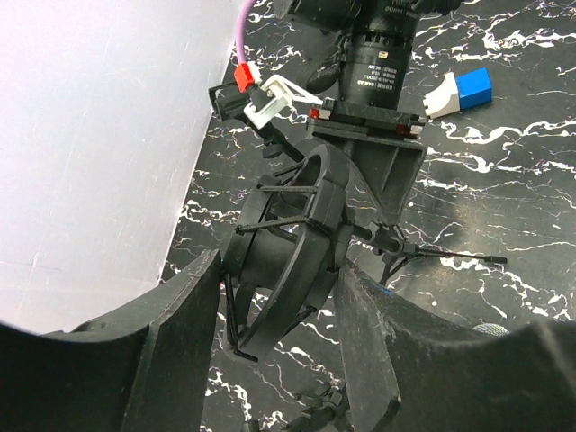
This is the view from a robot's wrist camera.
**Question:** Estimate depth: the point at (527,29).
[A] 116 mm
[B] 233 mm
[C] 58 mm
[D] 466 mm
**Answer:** D

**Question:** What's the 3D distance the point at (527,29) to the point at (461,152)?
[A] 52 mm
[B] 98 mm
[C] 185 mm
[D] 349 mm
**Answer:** C

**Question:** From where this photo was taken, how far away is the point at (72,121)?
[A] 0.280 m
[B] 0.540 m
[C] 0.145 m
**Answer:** B

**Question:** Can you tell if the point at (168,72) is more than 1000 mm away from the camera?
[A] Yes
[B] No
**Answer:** B

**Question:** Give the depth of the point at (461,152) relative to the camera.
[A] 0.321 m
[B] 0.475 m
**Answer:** B

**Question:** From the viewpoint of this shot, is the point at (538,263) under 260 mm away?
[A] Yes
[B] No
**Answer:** B

